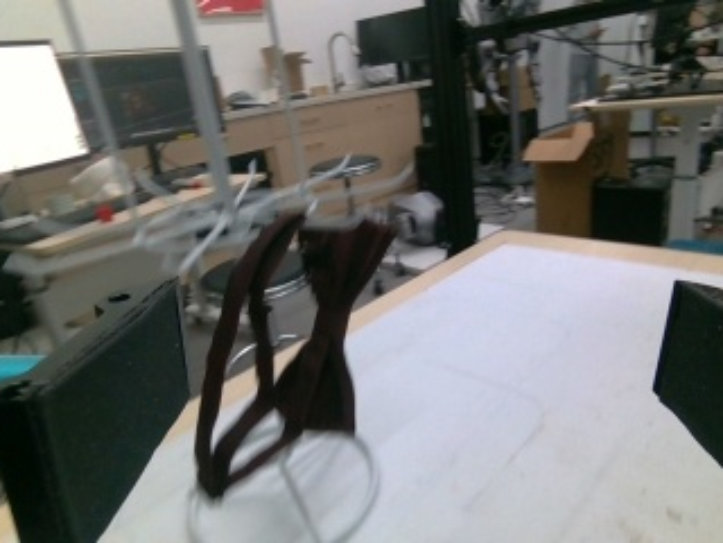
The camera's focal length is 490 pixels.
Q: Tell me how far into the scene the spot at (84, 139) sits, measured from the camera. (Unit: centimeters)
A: 161.1 centimeters.
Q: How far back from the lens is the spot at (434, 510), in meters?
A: 0.316 meters.
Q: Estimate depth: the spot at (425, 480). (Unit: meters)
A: 0.340 meters.
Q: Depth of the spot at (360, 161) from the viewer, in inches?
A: 85.9 inches.
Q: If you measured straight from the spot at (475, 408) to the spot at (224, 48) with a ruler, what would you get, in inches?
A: 128.9 inches.
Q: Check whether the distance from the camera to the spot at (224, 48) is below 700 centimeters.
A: Yes.
